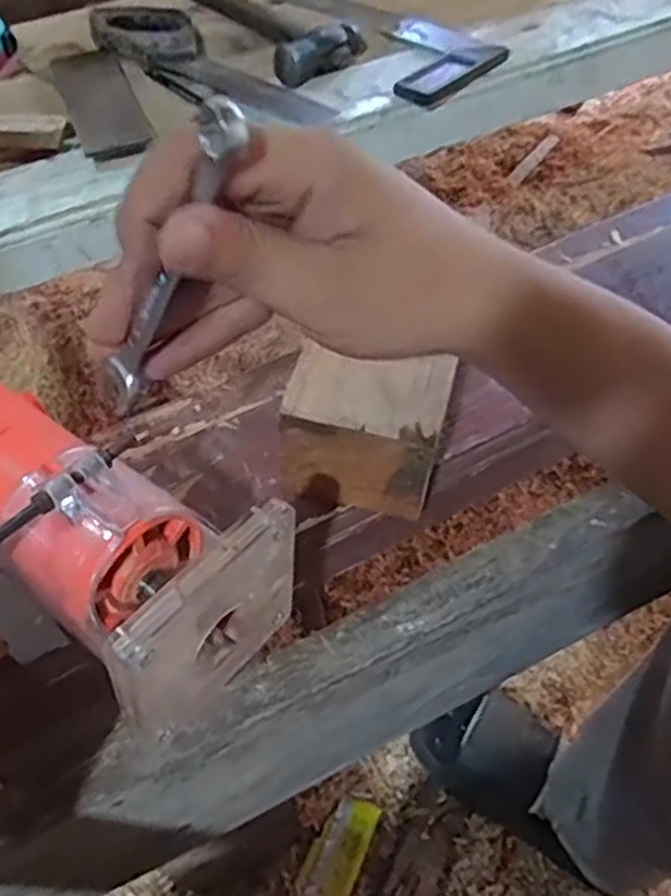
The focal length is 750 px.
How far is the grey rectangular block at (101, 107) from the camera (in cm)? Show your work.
Opposite edges: (79, 53), (125, 156)
Real span across the view ≈ 10.5 cm
Apparent span = √((125 − 79)² + (156 − 53)²) = 113 px
Distance from the camera = focal length × real span / apparent span = 750 × 10.5 / 113 = 69.7 cm
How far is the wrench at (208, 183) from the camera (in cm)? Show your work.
Opposite edges: (232, 99), (117, 414)
Real span across the view ≈ 11.3 cm
Apparent span = √((232 − 117)² + (414 − 99)²) = 335 px
Distance from the camera = focal length × real span / apparent span = 750 × 11.3 / 335 = 25.3 cm
